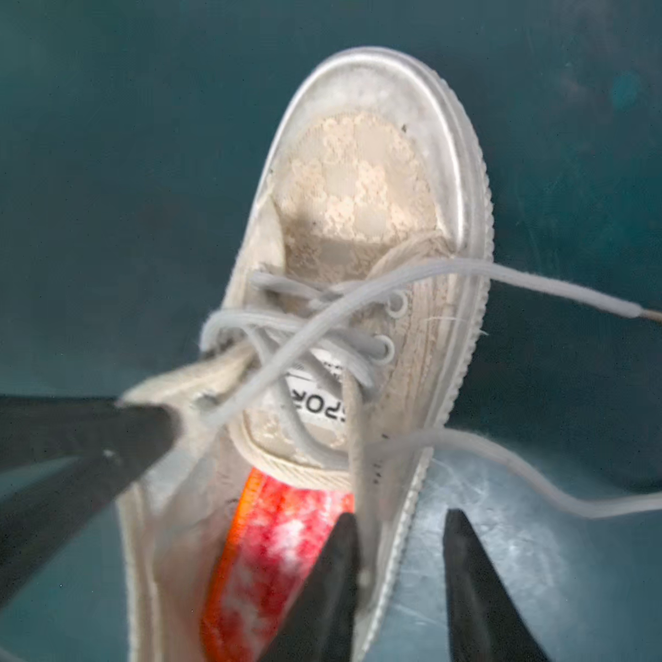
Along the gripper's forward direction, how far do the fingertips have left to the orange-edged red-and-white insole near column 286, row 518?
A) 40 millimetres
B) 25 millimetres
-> A
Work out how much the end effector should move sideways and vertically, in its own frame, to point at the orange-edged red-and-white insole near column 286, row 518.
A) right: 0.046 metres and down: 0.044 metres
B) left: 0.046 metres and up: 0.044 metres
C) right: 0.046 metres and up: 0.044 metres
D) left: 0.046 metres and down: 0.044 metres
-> D
